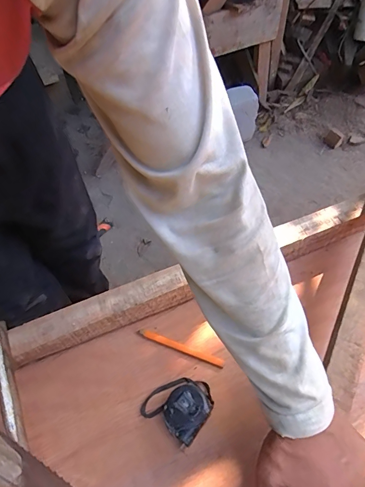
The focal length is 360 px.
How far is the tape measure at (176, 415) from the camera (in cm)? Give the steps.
Edge pixels: (208, 384), (169, 432)
Real size across the view ~ 8.7 cm
Size in the image = sqrt((208 - 169)**2 + (432 - 384)**2) = 62 px
Depth = focal length * real size / size in the image = 360 * 8.7 / 62 = 50.5 cm
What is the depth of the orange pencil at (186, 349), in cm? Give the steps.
Edge pixels: (138, 330), (223, 365)
Real size across the view ~ 14.5 cm
Size in the image = sqrt((223 - 138)**2 + (365 - 330)**2) = 92 px
Depth = focal length * real size / size in the image = 360 * 14.5 / 92 = 56.7 cm
